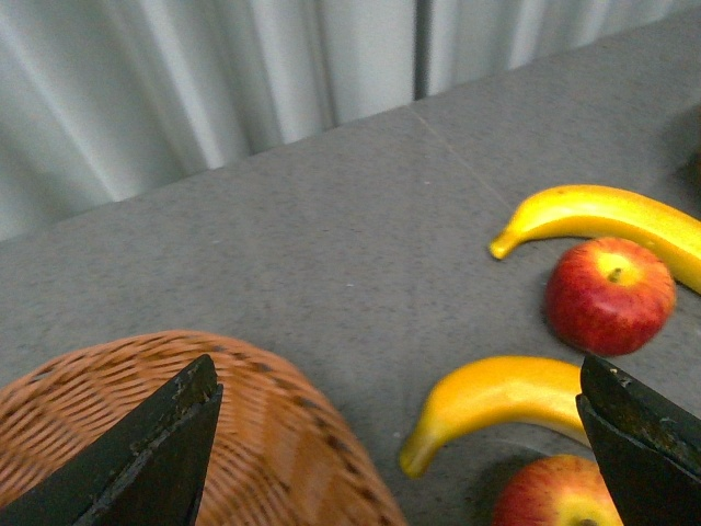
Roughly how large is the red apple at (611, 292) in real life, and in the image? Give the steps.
Actual size ≈ 7.2 cm
Endpoints: (584, 349), (636, 243)
Size in the image = √((636 − 584)² + (349 − 243)²) = 118 px
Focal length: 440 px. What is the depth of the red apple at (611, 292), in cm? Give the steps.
Depth = focal length × actual size ÷ size in the image = 440 × 7.2 ÷ 118 = 26.8 cm
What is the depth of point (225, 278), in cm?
35.4
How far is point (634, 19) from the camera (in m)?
0.560
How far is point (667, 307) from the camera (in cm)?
24.3
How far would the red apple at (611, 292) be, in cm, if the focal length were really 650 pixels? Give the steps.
Depth = focal length × actual size ÷ size in the image = 650 × 7.2 ÷ 118 = 39.7 cm
